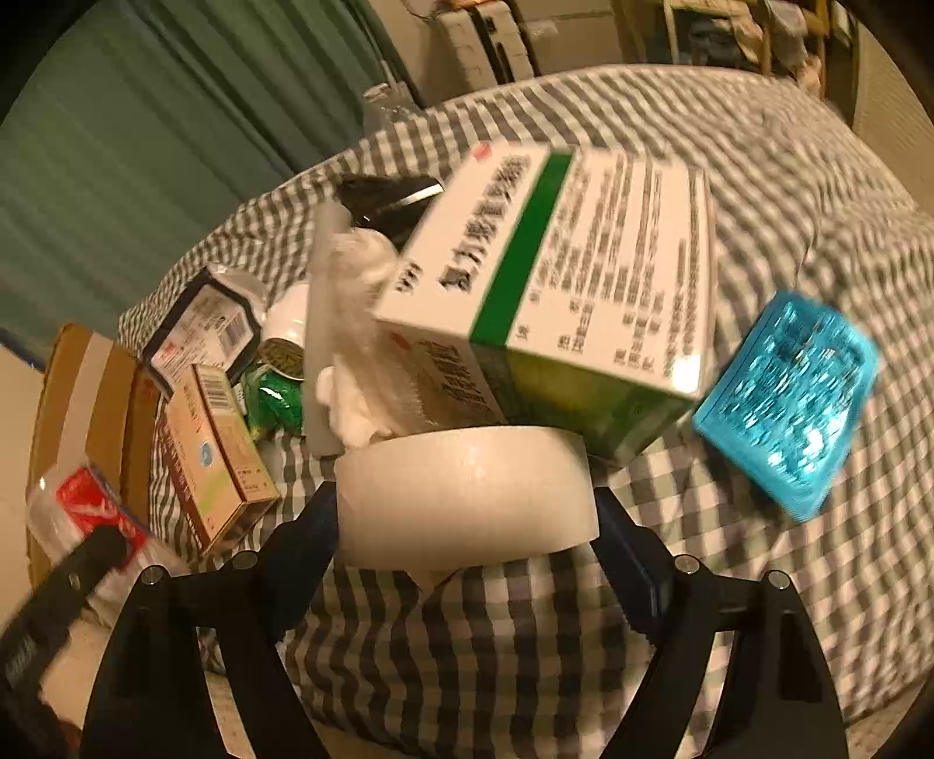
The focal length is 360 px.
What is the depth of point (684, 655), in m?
0.041
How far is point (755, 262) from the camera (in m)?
0.132
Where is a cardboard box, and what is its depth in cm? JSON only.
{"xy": [549, 293], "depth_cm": 7.1}
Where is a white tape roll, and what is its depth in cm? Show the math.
Location: (432, 501)
Edge pixels: (452, 430), (472, 566)
Apparent size = √((472 − 452)² + (566 − 430)²) = 137 px
True size ≈ 3.0 cm
Distance = focal length × true size ÷ apparent size = 360 × 3.0 ÷ 137 = 7.9 cm
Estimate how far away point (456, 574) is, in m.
0.135
